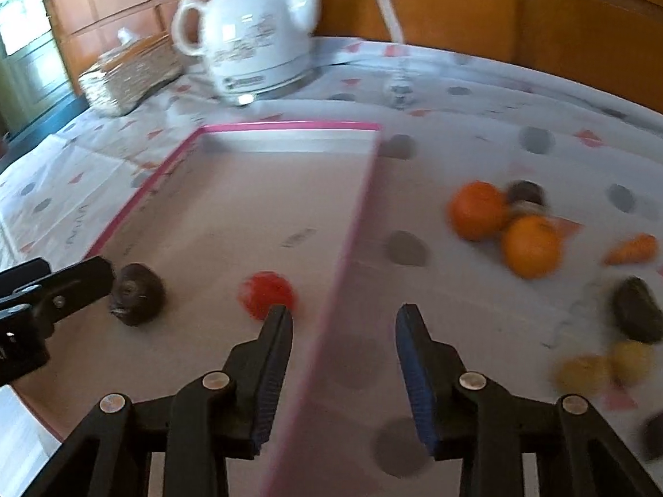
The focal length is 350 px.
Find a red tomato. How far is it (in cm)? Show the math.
Pixel: (263, 291)
Endpoints: (241, 303), (290, 285)
Span in pixels = √((290 - 241)² + (303 - 285)²) = 52 px
Real span ≈ 2.9 cm
Distance = focal length · real span / span in pixels = 350 · 2.9 / 52 = 19.5 cm
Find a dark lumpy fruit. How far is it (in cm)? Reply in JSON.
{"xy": [138, 294], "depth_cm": 18.9}
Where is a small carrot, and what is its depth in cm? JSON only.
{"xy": [639, 249], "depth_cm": 19.2}
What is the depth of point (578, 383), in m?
0.135
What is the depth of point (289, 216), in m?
0.257
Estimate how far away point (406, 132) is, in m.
0.313
